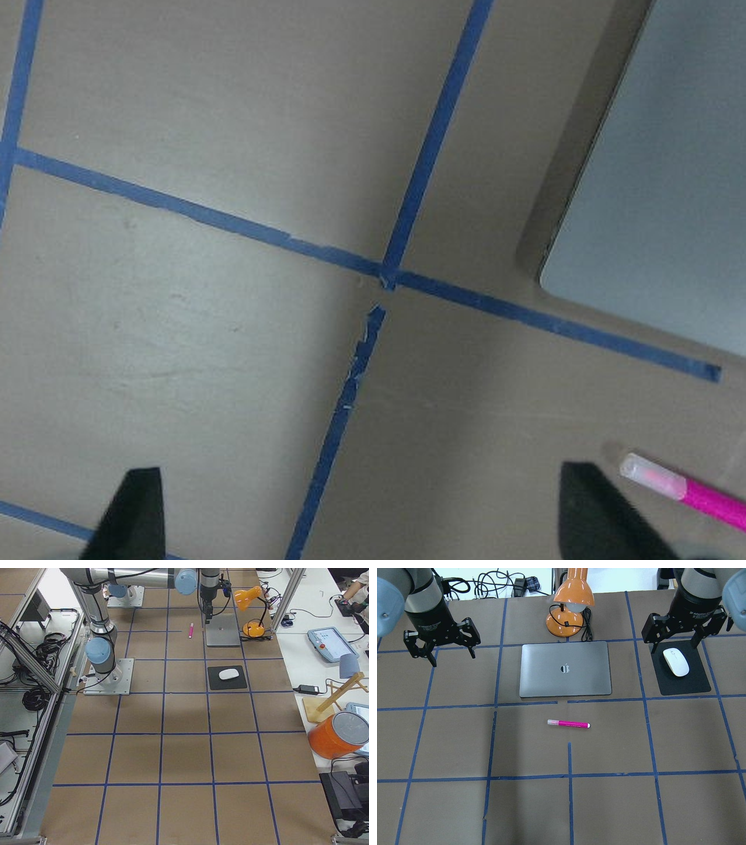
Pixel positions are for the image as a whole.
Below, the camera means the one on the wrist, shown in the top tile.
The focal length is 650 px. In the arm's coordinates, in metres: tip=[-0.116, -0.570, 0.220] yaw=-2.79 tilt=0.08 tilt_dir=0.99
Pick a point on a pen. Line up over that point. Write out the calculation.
Pen: pixel (696, 496)
Going straight down, the gripper lands at: (355, 277)
Gap right in the picture ≈ 0.205 m
Gap up in the picture ≈ -0.136 m
Picture right, in the arm's axes = (cos(yaw), sin(yaw)) = (cos(-2.79), sin(-2.79)) = (-0.939, -0.344)
Picture up, in the arm's axes = (-sin(yaw), cos(yaw)) = (0.344, -0.939)
Move = gap right · picture right + gap up · picture up = 0.205 · (-0.939, -0.344) + (-0.136) · (0.344, -0.939) = (-0.239, 0.057) m
New position = tip + move = (-0.116, -0.570) + (-0.239, 0.057) = (-0.355, -0.513) m
Distance to move = √((-0.239)² + 0.057²) = 0.246 m
Lined up to begin with (within 0.02 m)? 0.246 ≥ 0.02, so no
